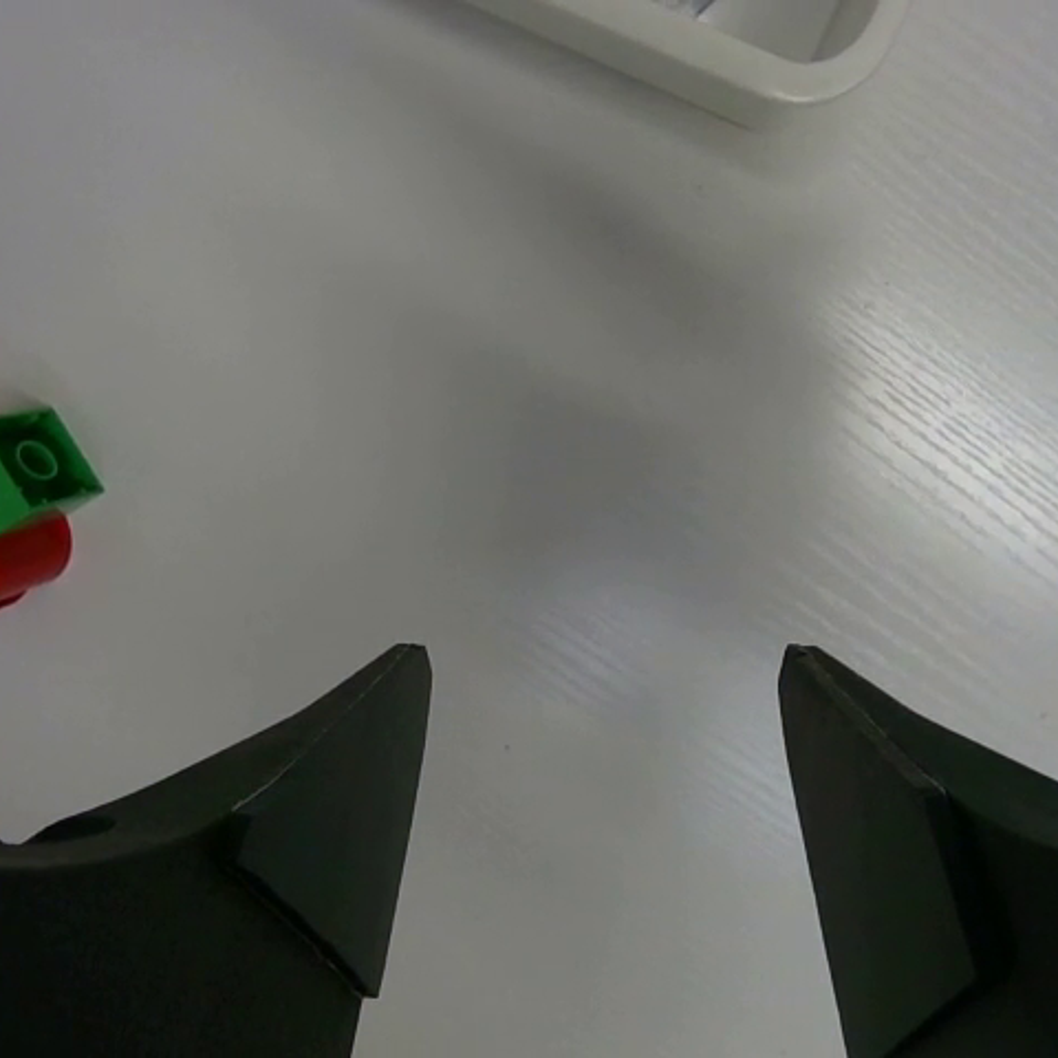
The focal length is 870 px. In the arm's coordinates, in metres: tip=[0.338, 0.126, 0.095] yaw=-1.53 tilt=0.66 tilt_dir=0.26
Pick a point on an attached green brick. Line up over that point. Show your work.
Attached green brick: pixel (16, 468)
Spot straight below the gripper: (669, 532)
Gap right in the picture ≈ -0.195 m
Gap up in the picture ≈ 0.020 m
Picture right, in the arm's axes = (cos(yaw), sin(yaw)) = (cos(-1.53), sin(-1.53)) = (0.041, -0.999)
Picture up, in the arm's axes = (-sin(yaw), cos(yaw)) = (0.999, 0.041)
Move = gap right × picture right + gap up × picture up = -0.195 × (0.041, -0.999) + 0.020 × (0.999, 0.041) = (0.012, 0.196) m
New position = tip + move = (0.338, 0.126) + (0.012, 0.196) = (0.350, 0.322) m
Length of the move = √(0.012² + 0.196²) = 0.196 m
Already lined up (within 0.02 m)? 0.196 ≥ 0.02, so no
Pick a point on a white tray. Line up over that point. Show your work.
White tray: pixel (750, 60)
Spot straight below the gripper: (669, 532)
Gap right in the picture ≈ 0.022 m
Gap up in the picture ≈ 0.099 m
Picture right, in the arm's axes = (cos(yaw), sin(yaw)) = (cos(-1.53), sin(-1.53)) = (0.041, -0.999)
Picture up, in the arm's axes = (-sin(yaw), cos(yaw)) = (0.999, 0.041)
Move = gap right × picture right + gap up × picture up = 0.022 × (0.041, -0.999) + 0.099 × (0.999, 0.041) = (0.100, -0.018) m
New position = tip + move = (0.338, 0.126) + (0.100, -0.018) = (0.438, 0.108) m
Length of the move = √(0.100² + (-0.018)²) = 0.102 m
Already lined up (within 0.02 m)? 0.102 ≥ 0.02, so no
